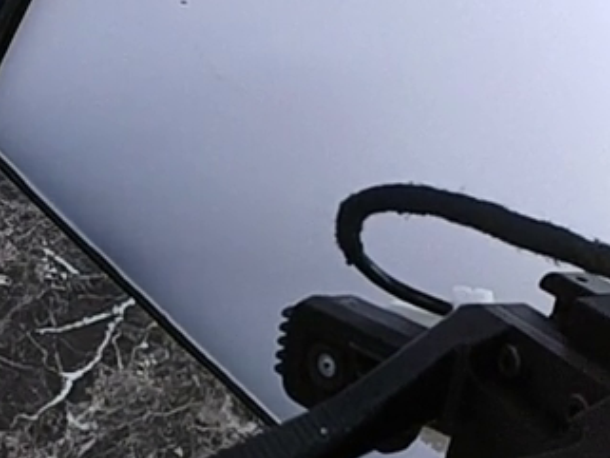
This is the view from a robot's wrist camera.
### Could you figure out which of the spot at (341, 308) and the spot at (394, 246) is farther away?
spot at (394, 246)

### For this image, determine the depth of the spot at (523, 175). (in cm) Round it. Number only.
52

### Say the depth of the spot at (339, 403). (in cm) Round it. Number only.
11

### Is the camera more than 77 centimeters away from the spot at (189, 388)? (yes/no)
no

### Estimate the distance that separates the spot at (341, 308) and the spot at (394, 246). (in cm) Round it. Number only.
38

